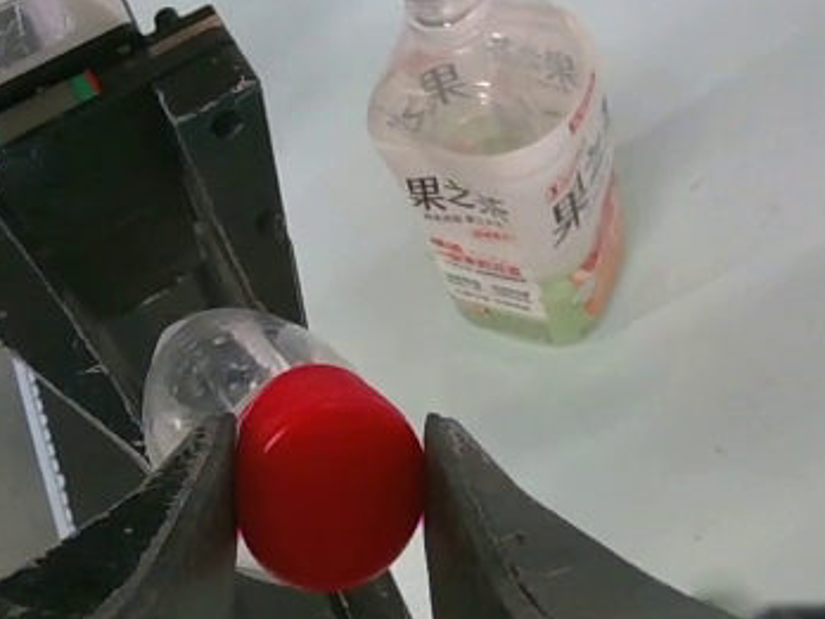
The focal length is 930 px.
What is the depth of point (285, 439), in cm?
13.3
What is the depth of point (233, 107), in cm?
20.6
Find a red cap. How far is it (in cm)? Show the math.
Pixel: (325, 461)
Edges: (329, 366), (329, 591)
Apparent size = 591 - 366 = 225 px
True size ~ 3.4 cm
Distance = focal length * true size / apparent size = 930 * 3.4 / 225 = 14.1 cm
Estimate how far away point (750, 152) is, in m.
0.486
